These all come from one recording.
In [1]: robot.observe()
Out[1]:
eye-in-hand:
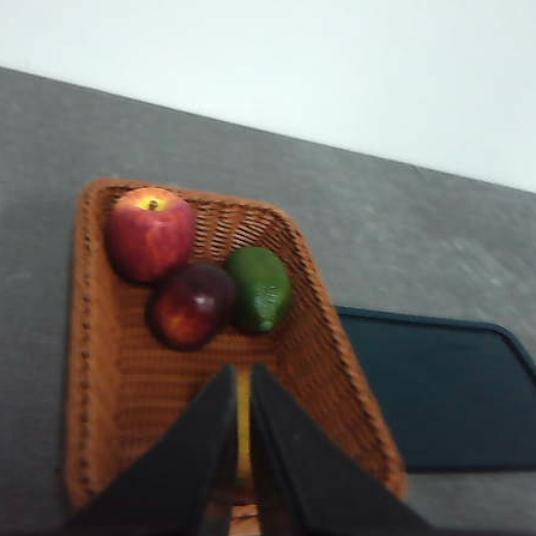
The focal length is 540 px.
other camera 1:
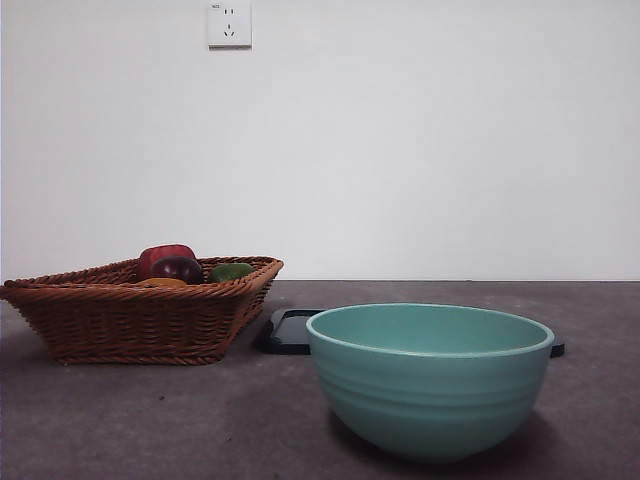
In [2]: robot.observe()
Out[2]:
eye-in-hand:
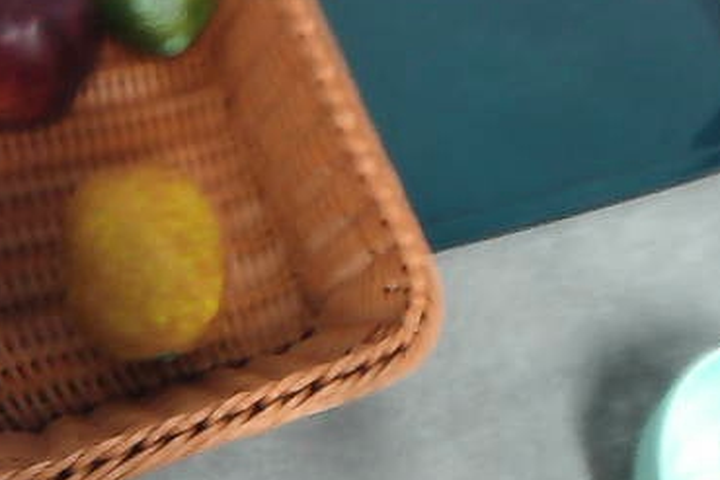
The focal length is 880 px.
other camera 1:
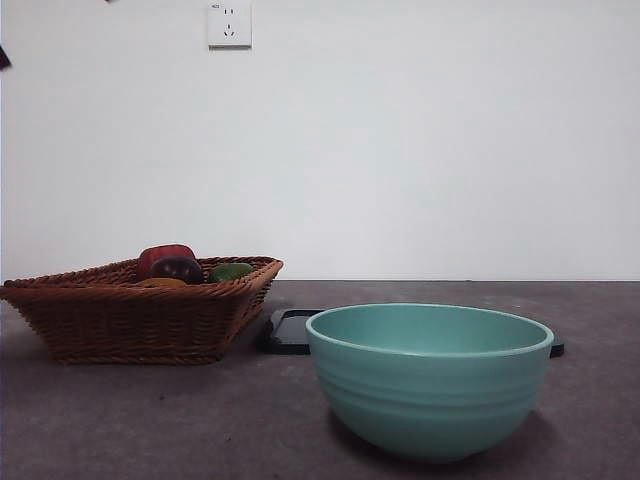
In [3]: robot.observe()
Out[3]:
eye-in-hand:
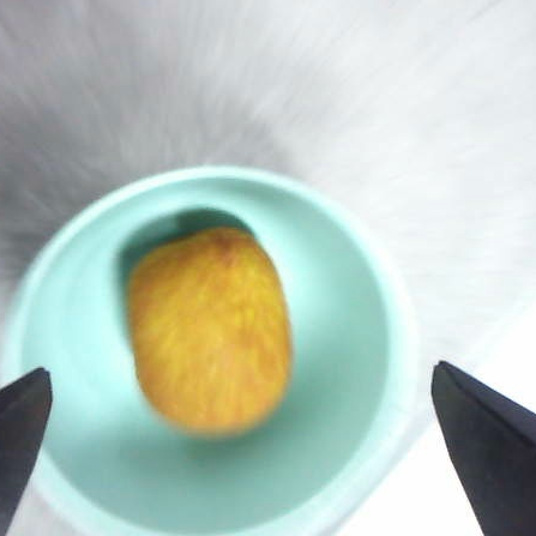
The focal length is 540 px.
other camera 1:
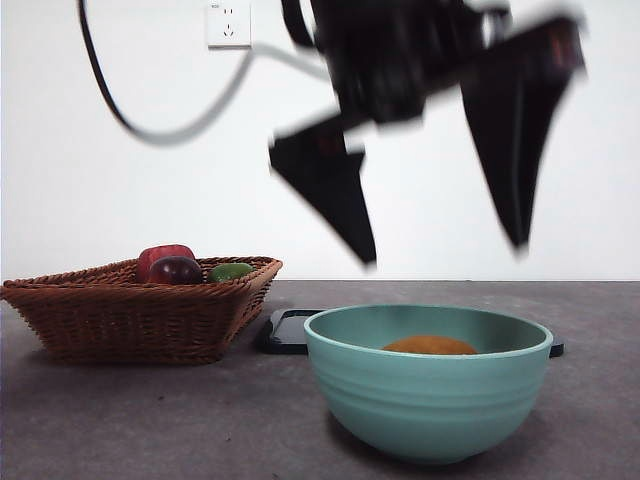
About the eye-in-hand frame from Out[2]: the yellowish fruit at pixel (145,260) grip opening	5.4 centimetres
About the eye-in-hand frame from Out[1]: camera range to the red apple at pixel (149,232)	40.4 centimetres
